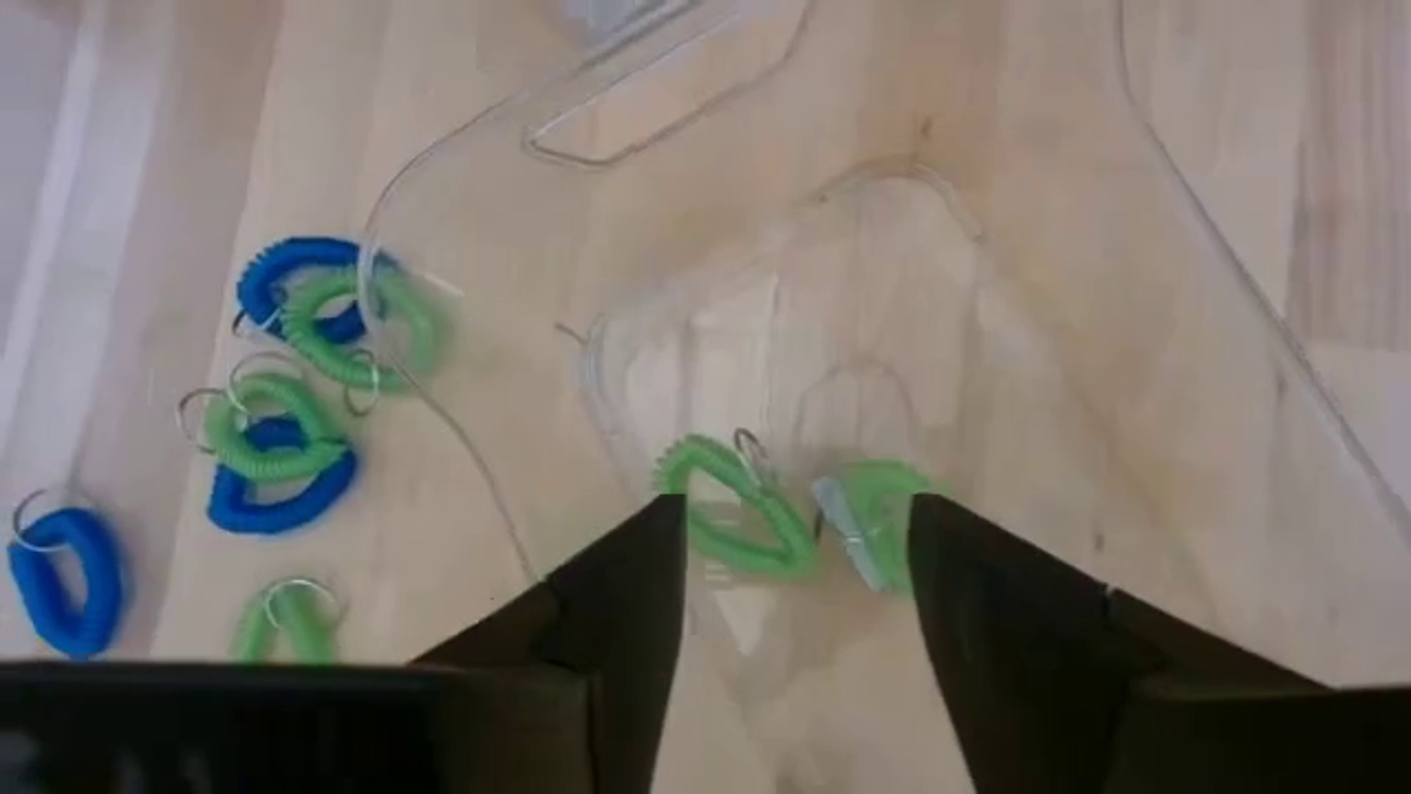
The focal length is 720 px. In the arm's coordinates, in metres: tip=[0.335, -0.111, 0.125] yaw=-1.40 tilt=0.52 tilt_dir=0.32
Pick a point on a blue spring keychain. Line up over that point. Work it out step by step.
Blue spring keychain: pixel (76, 629)
Going straight down, the gripper lands at: (779, 527)
Gap right in the picture ~ -0.259 m
Gap up in the picture ~ -0.037 m
Picture right, in the arm's axes = (cos(yaw), sin(yaw)) = (cos(-1.40), sin(-1.40)) = (0.170, -0.985)
Picture up, in the arm's axes = (-sin(yaw), cos(yaw)) = (0.985, 0.170)
Move = gap right * picture right + gap up * picture up = -0.259 * (0.170, -0.985) + (-0.037) * (0.985, 0.170) = (-0.080, 0.249) m
New position = tip + move = (0.335, -0.111) + (-0.080, 0.249) = (0.255, 0.138) m
Length of the move = sqrt((-0.080)**2 + 0.249**2) = 0.262 m
Lined up before moving (within 0.02 m)? 0.262 >= 0.02, so no
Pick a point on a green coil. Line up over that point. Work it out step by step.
Green coil: pixel (336, 360)
Going straight down, the gripper lands at: (779, 527)
Gap right in the picture ~ -0.157 m
Gap up in the picture ~ 0.060 m
Picture right, in the arm's axes = (cos(yaw), sin(yaw)) = (cos(-1.40), sin(-1.40)) = (0.170, -0.985)
Picture up, in the arm's axes = (-sin(yaw), cos(yaw)) = (0.985, 0.170)
Move = gap right * picture right + gap up * picture up = -0.157 * (0.170, -0.985) + 0.060 * (0.985, 0.170) = (0.032, 0.165) m
New position = tip + move = (0.335, -0.111) + (0.032, 0.165) = (0.367, 0.054) m
Length of the move = sqrt(0.032**2 + 0.165**2) = 0.168 m
Lined up before moving (within 0.02 m)? 0.168 >= 0.02, so no
